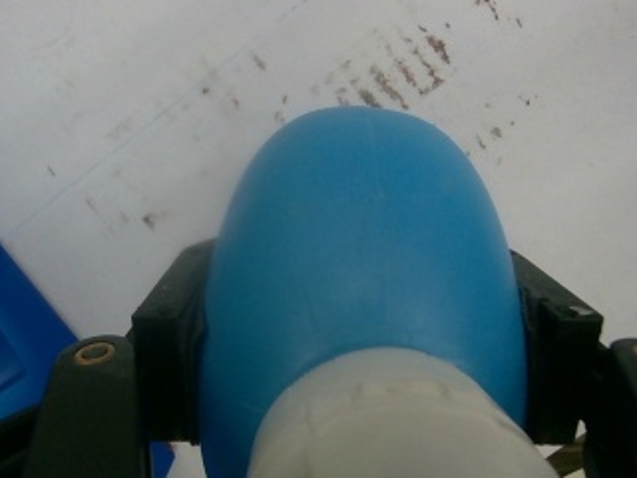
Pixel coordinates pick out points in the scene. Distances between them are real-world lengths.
The spot at (590, 52) and the spot at (458, 265) sit about 8.7 inches from each other.
The estimated depth of the spot at (30, 301) from the camera is 8.8 inches.
The spot at (568, 24) lies at a distance from the spot at (594, 206) of about 3.9 inches.
As for the spot at (458, 265) and the spot at (72, 218), the farther away is the spot at (72, 218).
